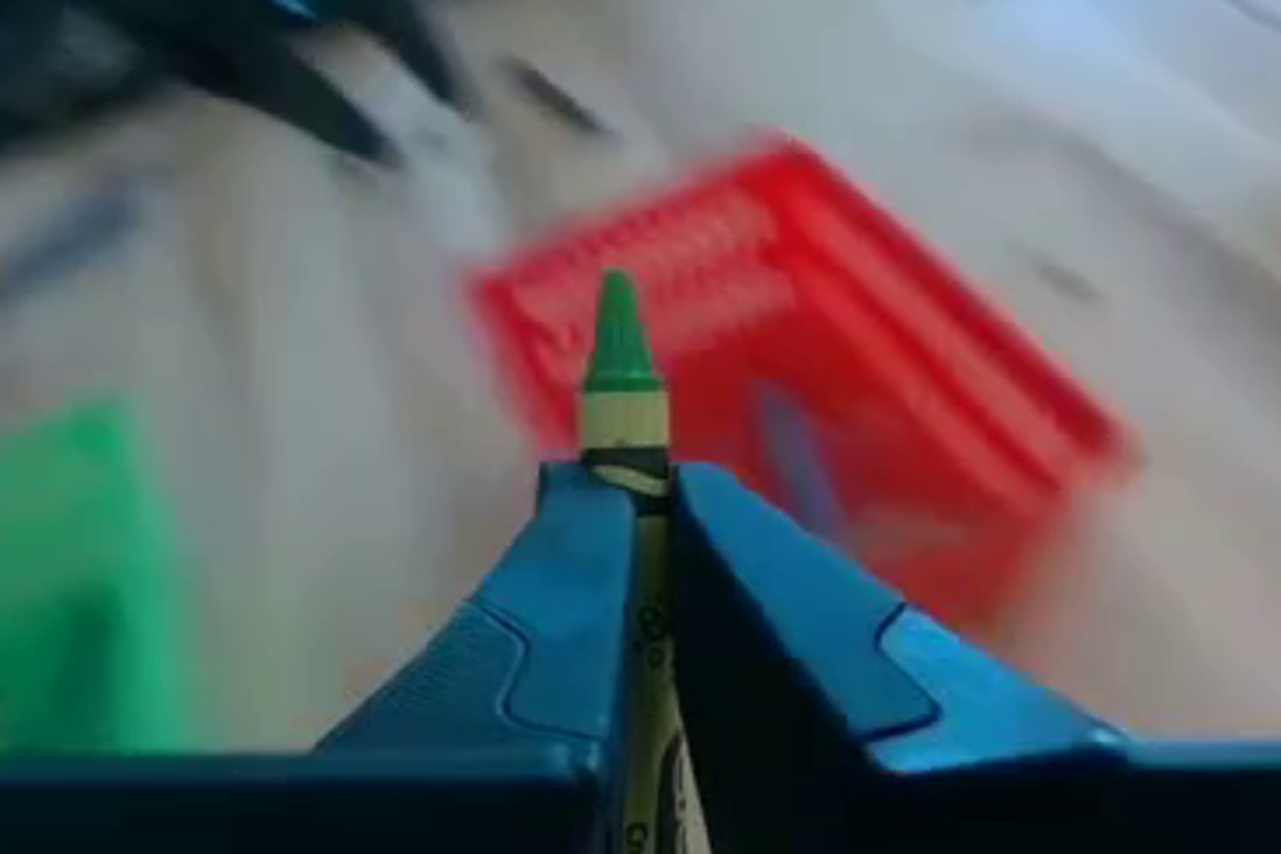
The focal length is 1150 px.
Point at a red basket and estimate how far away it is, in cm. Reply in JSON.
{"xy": [803, 306], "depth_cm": 35.7}
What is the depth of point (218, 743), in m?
0.308
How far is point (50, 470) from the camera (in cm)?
34.2
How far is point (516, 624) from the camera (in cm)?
7.2
